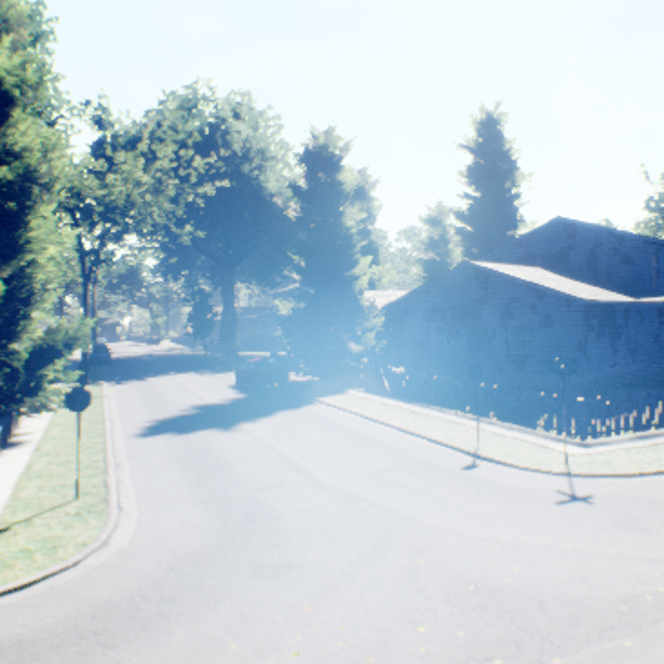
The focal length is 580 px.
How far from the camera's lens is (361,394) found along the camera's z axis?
2889 centimetres

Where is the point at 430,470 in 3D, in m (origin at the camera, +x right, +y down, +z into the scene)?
(2.51, 3.37, 14.52)

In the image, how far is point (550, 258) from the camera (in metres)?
36.9

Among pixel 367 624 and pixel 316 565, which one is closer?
pixel 367 624

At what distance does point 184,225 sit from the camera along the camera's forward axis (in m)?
62.3

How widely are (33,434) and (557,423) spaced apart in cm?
1742

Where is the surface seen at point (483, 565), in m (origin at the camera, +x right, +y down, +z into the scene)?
(2.33, 3.48, 8.92)

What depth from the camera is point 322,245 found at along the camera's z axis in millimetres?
35083

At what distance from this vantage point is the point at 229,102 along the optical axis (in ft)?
227

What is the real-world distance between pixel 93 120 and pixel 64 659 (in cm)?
6460

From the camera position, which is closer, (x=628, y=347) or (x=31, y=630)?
(x=31, y=630)

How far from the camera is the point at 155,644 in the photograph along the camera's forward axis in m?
7.33

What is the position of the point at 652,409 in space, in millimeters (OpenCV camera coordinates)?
(10225, 2421, 17840)

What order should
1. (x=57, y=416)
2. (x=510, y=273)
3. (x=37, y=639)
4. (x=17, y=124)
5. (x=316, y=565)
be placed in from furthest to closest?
(x=510, y=273) → (x=57, y=416) → (x=17, y=124) → (x=316, y=565) → (x=37, y=639)

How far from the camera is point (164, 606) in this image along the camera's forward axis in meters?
8.25

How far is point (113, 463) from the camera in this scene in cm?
1632

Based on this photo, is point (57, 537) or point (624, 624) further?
point (57, 537)

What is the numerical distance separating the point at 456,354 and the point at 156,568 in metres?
23.4

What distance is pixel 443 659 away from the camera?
662 centimetres

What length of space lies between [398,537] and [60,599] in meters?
5.06

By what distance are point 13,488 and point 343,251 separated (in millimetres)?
23428

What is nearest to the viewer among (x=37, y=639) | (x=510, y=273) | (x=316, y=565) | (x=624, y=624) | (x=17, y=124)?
(x=624, y=624)

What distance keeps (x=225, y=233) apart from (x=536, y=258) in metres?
35.4
